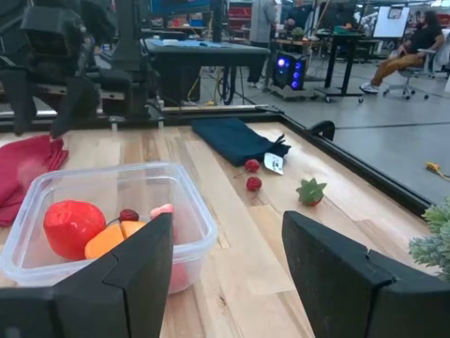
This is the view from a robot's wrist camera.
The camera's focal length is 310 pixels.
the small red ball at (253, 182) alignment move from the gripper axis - 2.8 inches to the right, then 4.9 inches down
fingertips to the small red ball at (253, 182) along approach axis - 13.0 inches
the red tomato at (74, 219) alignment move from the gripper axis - 5.3 inches to the left, then 3.7 inches down
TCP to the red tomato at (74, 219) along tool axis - 6.5 inches
